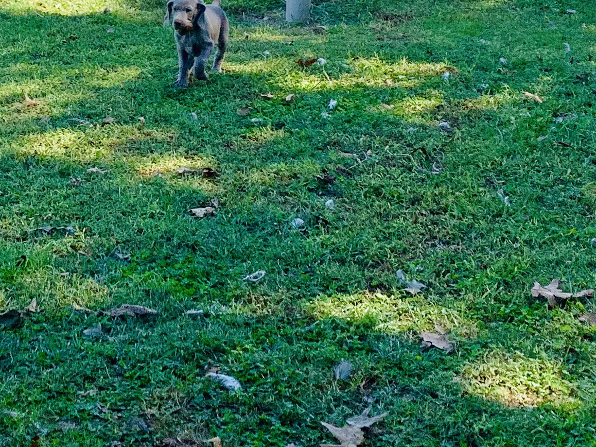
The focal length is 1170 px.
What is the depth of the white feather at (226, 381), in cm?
359.2
